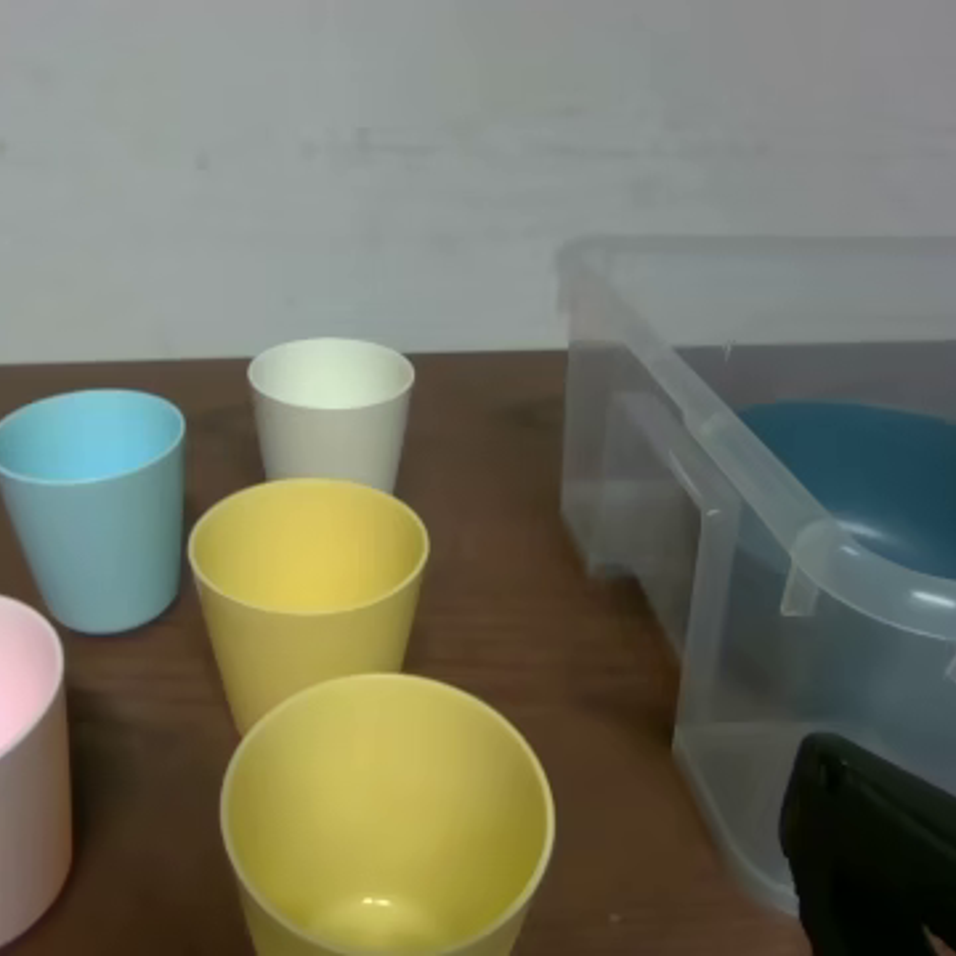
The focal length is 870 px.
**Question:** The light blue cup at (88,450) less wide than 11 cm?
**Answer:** Yes.

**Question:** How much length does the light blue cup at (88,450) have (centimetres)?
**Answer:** About 10.0 cm.

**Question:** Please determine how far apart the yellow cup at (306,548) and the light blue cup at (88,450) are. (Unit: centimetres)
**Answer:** About 11.2 cm.

